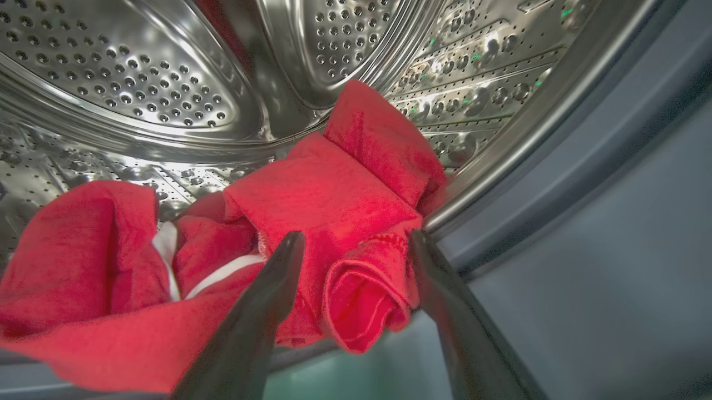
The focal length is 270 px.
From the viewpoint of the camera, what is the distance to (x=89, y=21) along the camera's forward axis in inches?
9.09

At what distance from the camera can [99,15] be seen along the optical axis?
23.0cm

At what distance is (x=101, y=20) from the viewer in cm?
23.3

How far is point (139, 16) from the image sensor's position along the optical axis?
23.9 centimetres
